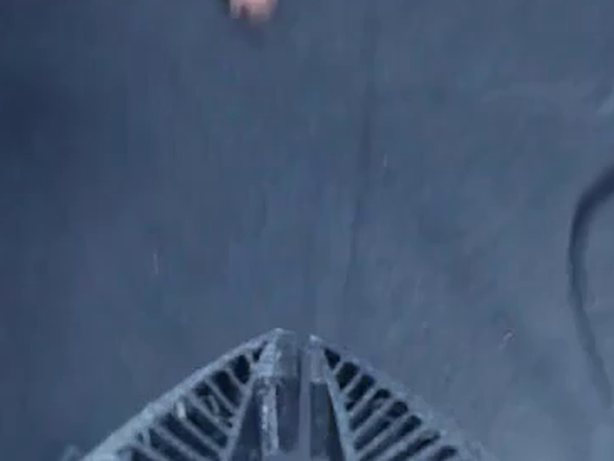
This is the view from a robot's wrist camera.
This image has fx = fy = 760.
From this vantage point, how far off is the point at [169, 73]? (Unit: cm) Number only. 30.4
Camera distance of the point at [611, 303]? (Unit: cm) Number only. 28.6
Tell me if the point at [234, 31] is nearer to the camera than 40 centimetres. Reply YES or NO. YES
